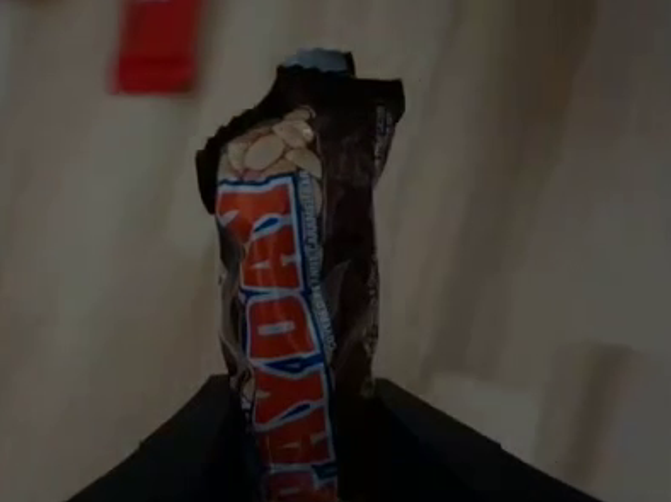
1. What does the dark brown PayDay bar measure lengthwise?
It's about 70 mm long.
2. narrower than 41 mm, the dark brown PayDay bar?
Yes
